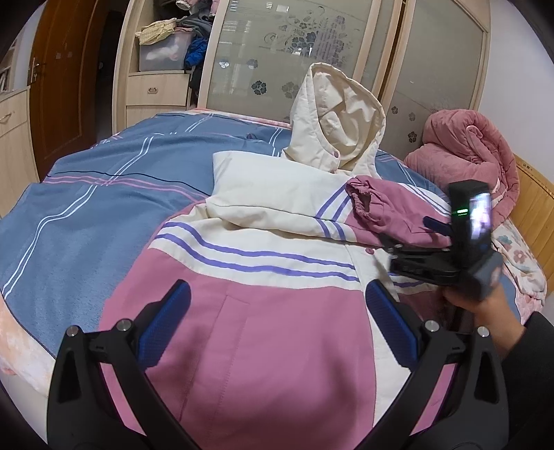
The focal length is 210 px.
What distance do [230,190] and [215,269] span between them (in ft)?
0.39

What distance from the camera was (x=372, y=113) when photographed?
0.45 meters

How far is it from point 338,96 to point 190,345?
0.57 m

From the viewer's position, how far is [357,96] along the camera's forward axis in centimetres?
44.5

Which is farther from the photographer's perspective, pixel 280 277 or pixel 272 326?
pixel 280 277

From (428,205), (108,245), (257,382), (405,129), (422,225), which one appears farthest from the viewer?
(405,129)

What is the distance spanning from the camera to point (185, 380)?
11.0 centimetres

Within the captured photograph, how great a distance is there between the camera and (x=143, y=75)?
853mm

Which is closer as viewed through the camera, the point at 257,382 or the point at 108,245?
the point at 257,382

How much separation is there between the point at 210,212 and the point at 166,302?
0.18 meters

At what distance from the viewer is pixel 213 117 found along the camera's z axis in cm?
80.2

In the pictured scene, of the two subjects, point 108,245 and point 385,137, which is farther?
point 385,137

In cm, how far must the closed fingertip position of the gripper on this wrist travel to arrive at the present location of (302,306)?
8.1

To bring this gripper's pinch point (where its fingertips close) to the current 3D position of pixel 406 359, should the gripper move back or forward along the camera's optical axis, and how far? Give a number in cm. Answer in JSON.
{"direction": "back", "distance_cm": 7.0}

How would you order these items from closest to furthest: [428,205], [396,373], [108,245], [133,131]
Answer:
[396,373] < [108,245] < [428,205] < [133,131]

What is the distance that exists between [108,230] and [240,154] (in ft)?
0.85

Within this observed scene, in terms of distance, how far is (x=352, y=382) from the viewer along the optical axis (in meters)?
0.14

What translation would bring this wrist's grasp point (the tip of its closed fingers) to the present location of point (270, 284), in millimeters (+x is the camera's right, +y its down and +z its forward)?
(-6, 29, 75)

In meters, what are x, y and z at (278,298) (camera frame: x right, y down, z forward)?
(0.001, 0.074, 0.194)

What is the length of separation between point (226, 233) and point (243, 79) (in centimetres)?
100.5

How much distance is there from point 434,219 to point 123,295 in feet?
1.31

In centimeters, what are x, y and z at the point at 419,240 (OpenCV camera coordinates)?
(23.1, 3.3, 28.8)

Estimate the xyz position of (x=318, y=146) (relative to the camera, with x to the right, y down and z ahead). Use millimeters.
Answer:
(93, -164, 449)

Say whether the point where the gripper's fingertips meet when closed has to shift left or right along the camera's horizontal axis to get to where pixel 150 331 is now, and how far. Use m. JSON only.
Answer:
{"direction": "left", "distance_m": 0.051}

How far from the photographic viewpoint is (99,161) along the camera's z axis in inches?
13.26

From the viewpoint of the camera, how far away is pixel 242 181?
0.29 metres

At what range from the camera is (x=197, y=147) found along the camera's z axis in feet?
1.45
